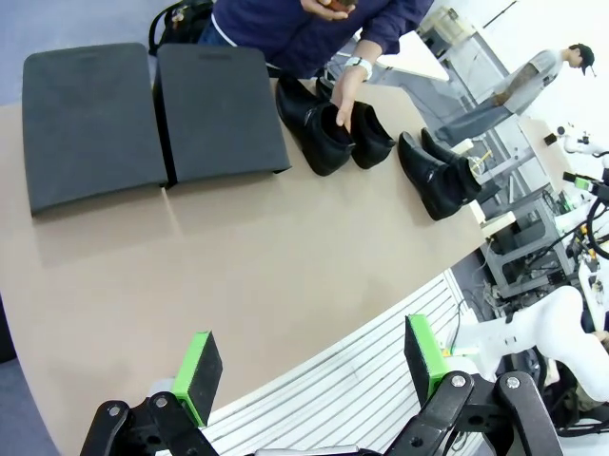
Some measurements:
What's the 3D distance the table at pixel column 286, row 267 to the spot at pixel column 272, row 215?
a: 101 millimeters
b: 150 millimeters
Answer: a
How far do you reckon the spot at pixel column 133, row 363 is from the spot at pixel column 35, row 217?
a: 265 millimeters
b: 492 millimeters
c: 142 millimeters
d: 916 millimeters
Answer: a
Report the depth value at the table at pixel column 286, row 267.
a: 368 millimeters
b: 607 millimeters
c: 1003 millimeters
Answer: b
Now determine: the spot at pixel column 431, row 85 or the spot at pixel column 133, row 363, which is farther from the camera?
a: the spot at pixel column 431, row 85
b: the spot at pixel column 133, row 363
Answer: a
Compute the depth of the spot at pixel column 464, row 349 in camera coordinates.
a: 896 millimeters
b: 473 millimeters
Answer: a
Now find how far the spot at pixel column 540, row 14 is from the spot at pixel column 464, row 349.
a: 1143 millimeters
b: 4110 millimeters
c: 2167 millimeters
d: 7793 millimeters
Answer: b
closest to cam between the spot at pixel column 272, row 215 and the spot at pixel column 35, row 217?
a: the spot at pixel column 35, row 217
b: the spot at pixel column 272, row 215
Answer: a
